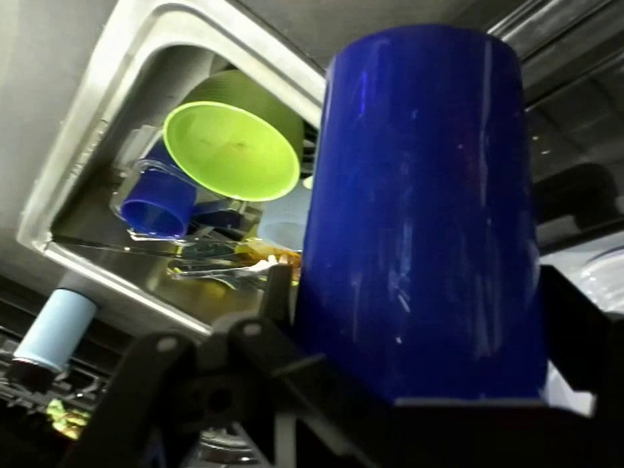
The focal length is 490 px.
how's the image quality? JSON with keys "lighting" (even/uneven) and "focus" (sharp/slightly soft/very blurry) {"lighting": "uneven", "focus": "slightly soft"}
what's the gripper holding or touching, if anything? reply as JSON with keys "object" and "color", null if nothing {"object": "cup", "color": "blue"}
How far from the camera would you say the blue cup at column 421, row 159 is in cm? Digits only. 13.2
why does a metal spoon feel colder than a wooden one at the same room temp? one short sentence Metal conducts heat away from your hand faster than wood does.
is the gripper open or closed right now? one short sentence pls It's closed around an object.
